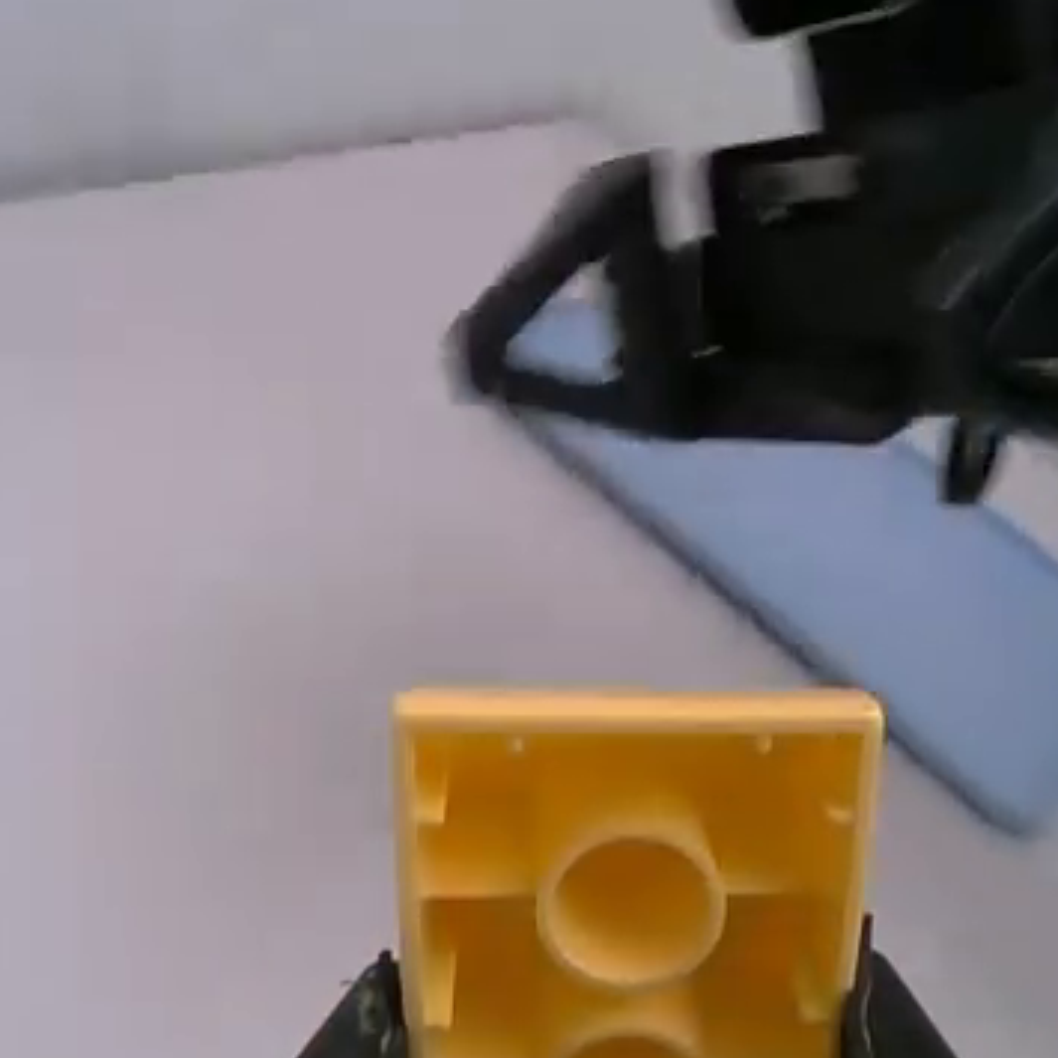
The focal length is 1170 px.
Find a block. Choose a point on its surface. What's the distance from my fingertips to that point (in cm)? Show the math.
Where the fingertips would meet: at (585, 1029), depth ≈ 9.5 cm
Block: at (630, 987), depth ≈ 7.8 cm
Forward = object depth - fingertip depth = 7.8 - 9.5 = -1.7 cm
Right of the fingertips ≈ 0.3 cm
Down from the fingertips ≈ -0.9 cm
Straight-line distance = √(forward² + right² + down²) = √((-1.7)² + 0.3² + (-0.9)²) = 1.9 cm
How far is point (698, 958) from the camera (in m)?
0.079
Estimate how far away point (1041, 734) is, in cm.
60.1
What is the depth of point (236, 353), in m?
0.515
